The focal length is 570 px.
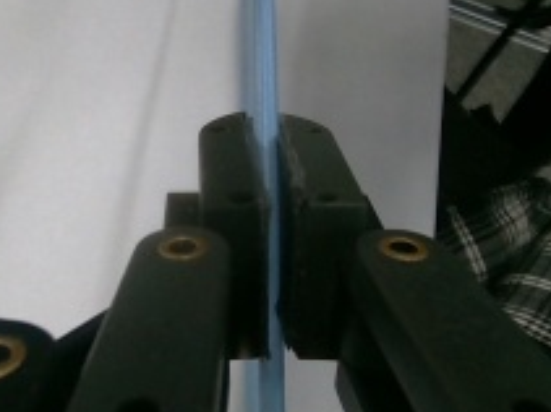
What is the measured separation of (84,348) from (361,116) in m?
0.26

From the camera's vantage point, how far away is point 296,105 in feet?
0.99

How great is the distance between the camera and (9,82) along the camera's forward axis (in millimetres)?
260

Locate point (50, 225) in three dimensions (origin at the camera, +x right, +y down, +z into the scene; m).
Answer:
(-0.097, 0.008, 0.237)

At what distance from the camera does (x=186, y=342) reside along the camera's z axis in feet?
0.21

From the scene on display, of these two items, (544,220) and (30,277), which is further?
(544,220)

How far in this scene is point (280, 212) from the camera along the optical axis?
0.332ft

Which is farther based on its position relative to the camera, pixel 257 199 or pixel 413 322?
pixel 257 199

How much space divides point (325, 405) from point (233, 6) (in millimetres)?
218

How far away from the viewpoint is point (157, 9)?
304mm

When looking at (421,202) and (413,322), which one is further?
(421,202)

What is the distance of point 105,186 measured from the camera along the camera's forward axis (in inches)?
9.91

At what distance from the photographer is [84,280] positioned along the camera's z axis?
0.758ft

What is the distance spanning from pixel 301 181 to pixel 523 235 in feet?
1.01

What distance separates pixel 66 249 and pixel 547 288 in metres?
0.26

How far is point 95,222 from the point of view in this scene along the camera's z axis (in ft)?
0.80

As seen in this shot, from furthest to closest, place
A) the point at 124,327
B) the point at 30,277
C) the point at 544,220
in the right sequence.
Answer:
the point at 544,220 → the point at 30,277 → the point at 124,327

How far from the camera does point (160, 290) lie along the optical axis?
72mm

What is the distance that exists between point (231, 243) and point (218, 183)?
1.1 cm

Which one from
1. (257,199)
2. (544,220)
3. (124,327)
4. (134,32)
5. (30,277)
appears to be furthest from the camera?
(544,220)

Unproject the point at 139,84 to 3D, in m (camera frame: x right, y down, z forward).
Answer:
(-0.068, -0.061, 0.280)

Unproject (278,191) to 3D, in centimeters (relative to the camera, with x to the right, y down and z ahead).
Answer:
(0.0, -0.3, 10.6)
